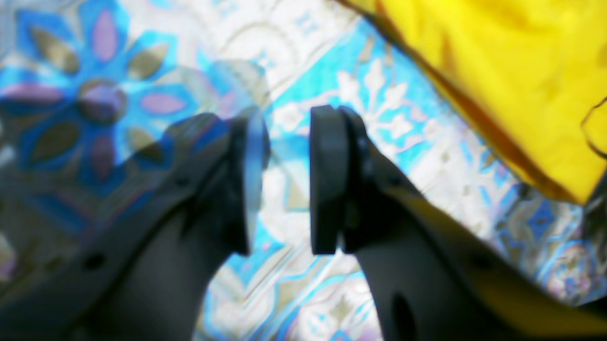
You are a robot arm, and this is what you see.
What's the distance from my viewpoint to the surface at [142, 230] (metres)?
Around 0.071 metres.
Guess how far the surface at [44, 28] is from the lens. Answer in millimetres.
That's 115 millimetres.
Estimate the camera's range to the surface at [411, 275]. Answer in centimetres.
7.6 centimetres, roughly.
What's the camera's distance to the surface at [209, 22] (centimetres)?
Depth: 13.9 centimetres.
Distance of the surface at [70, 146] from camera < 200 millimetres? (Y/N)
Y
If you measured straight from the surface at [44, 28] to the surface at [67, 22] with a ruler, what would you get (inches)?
Close to 0.3 inches.
